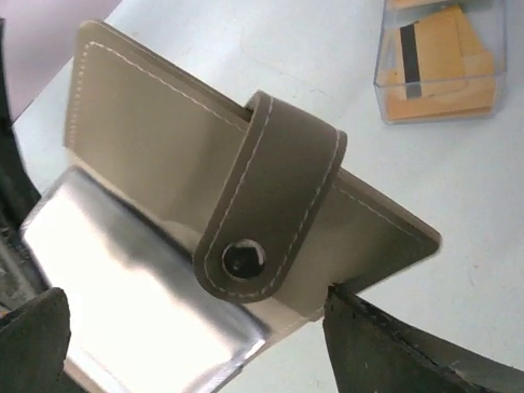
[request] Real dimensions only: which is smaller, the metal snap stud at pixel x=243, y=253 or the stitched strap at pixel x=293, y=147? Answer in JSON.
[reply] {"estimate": "metal snap stud"}
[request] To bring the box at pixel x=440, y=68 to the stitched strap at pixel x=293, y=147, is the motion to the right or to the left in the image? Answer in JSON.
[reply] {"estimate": "left"}
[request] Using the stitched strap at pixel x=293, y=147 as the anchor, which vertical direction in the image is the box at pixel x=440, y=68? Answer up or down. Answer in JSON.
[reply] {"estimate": "up"}
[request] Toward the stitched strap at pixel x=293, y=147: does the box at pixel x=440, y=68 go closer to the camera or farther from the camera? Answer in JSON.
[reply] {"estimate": "closer"}
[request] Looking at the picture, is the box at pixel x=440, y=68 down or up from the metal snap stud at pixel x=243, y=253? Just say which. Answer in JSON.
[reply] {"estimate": "up"}
